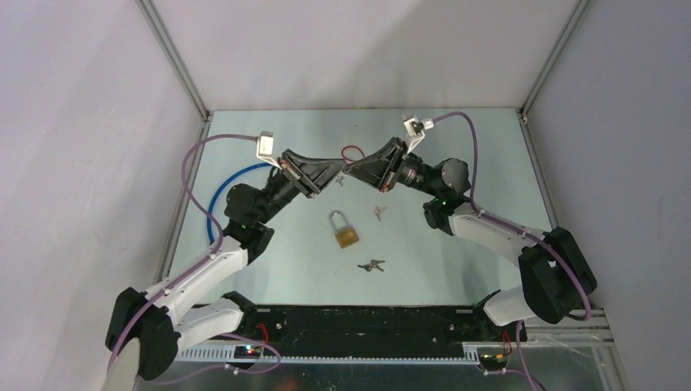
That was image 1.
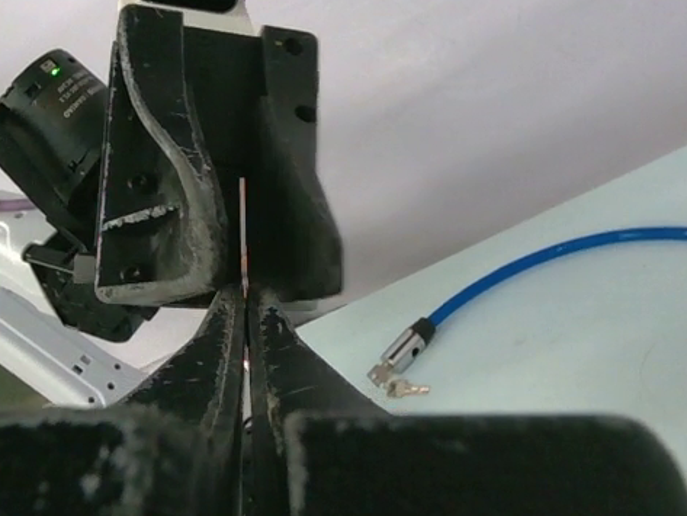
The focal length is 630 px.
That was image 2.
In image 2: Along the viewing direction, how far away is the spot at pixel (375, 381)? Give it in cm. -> 62.4 cm.
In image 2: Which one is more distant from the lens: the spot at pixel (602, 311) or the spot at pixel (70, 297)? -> The spot at pixel (602, 311).
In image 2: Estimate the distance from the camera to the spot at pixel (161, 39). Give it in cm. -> 19.5 cm.
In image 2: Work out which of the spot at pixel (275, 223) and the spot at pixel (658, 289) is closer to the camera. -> The spot at pixel (275, 223).
